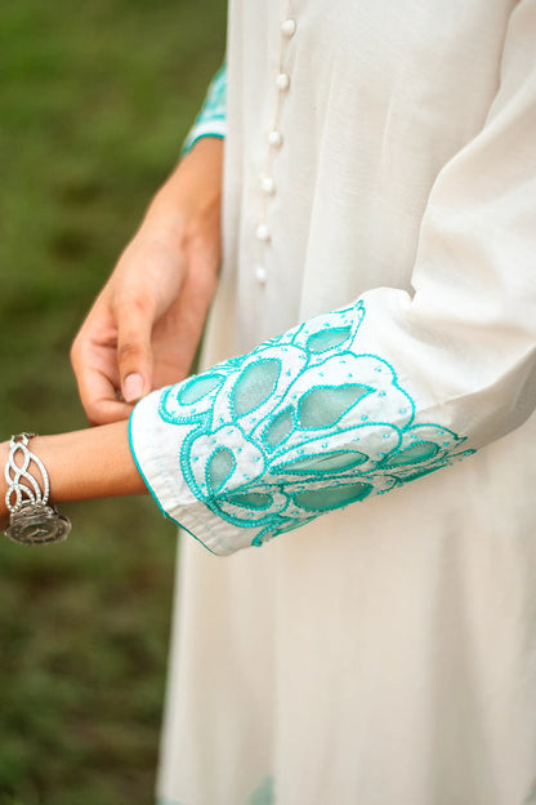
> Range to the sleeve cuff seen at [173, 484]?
86.0 cm or so.
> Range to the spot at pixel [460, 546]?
92.0 cm or so.
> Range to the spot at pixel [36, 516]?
89.4 cm or so.
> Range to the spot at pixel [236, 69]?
100.7 cm or so.
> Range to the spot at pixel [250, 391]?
84.0 cm or so.
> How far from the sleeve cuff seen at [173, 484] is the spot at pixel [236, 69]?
Approximately 36.4 cm.
